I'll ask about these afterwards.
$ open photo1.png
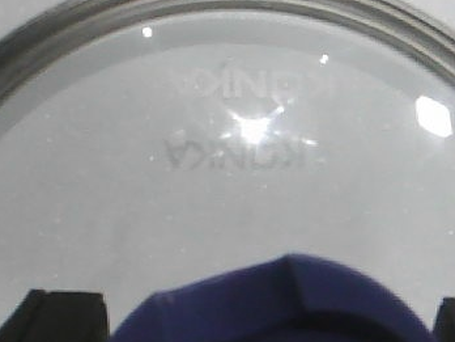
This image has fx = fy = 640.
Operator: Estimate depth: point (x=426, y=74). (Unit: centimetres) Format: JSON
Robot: {"answer_cm": 16}
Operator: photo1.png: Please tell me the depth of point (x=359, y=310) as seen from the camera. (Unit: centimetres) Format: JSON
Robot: {"answer_cm": 9}
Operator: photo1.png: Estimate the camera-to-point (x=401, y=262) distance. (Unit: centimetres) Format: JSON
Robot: {"answer_cm": 17}
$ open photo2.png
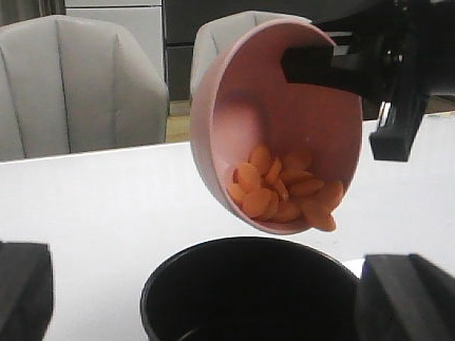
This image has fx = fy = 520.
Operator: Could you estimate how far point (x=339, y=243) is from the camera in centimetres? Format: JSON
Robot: {"answer_cm": 62}
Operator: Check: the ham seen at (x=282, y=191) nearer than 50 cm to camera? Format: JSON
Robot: {"answer": true}
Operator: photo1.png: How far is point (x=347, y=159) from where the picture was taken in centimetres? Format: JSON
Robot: {"answer_cm": 16}
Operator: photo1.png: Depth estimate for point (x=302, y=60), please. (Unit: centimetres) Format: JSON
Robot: {"answer_cm": 16}
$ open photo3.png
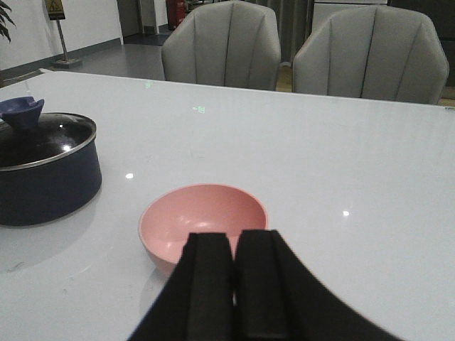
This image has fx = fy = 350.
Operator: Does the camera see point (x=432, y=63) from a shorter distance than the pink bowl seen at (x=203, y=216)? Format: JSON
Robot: {"answer": false}
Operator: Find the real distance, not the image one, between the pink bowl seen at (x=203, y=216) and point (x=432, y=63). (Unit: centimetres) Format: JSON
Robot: {"answer_cm": 100}
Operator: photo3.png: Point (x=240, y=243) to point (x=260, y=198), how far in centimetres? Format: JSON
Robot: {"answer_cm": 39}
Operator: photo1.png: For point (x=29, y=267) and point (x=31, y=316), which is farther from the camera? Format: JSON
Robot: {"answer": "point (x=29, y=267)"}
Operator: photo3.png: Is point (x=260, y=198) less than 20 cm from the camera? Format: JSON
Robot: {"answer": false}
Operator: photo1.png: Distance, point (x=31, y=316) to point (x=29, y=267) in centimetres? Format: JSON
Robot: {"answer_cm": 7}
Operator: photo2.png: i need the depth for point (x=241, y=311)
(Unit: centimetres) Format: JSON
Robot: {"answer_cm": 48}
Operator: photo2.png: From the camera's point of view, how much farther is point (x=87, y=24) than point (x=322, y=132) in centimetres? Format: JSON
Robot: {"answer_cm": 95}
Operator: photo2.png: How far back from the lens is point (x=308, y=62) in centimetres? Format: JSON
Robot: {"answer_cm": 34}
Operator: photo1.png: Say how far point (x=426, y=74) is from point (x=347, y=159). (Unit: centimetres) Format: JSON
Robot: {"answer_cm": 3}
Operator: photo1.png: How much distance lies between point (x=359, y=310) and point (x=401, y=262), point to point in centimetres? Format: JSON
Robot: {"answer_cm": 8}
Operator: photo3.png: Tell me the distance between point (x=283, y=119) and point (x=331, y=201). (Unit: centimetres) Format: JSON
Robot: {"answer_cm": 30}
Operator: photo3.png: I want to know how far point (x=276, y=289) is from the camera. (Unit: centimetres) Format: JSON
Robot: {"answer_cm": 9}
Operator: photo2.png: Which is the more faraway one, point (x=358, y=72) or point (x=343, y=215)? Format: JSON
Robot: {"answer": "point (x=343, y=215)"}
